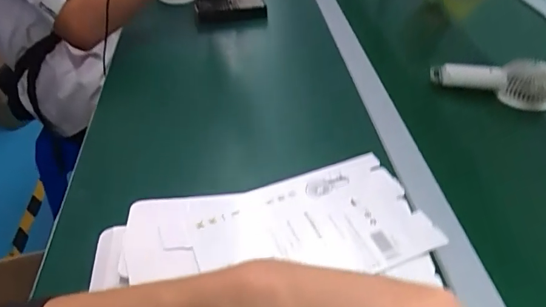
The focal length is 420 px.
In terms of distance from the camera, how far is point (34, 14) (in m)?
0.823

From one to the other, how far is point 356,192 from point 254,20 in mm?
480

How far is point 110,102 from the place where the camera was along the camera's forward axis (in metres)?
1.248

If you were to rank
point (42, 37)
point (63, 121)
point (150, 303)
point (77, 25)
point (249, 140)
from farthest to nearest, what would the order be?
1. point (249, 140)
2. point (63, 121)
3. point (42, 37)
4. point (77, 25)
5. point (150, 303)

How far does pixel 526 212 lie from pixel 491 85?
25.4 cm

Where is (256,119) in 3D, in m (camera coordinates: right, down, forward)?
(-0.045, -0.093, 1.146)

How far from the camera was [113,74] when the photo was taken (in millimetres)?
1194

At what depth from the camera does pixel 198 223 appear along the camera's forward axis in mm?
430

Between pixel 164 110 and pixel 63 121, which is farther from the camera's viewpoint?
pixel 164 110

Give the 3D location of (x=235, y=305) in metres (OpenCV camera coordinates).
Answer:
(-0.019, 0.076, 0.213)

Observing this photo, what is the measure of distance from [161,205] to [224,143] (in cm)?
78.8

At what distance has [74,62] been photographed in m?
0.903

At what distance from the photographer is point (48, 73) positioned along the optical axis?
0.934m

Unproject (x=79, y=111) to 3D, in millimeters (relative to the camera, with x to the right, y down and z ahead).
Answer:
(-423, -91, 925)

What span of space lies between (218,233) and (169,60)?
76.6 cm

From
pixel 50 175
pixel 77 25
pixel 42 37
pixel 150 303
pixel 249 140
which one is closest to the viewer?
pixel 150 303

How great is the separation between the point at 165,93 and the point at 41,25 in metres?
0.433

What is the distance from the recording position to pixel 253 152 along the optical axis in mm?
1241

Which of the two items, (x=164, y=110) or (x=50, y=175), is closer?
(x=50, y=175)

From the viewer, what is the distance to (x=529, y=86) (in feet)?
1.958

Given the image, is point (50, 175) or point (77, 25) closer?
point (77, 25)

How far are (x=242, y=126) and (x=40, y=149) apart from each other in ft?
1.718

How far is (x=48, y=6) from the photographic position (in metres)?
0.720
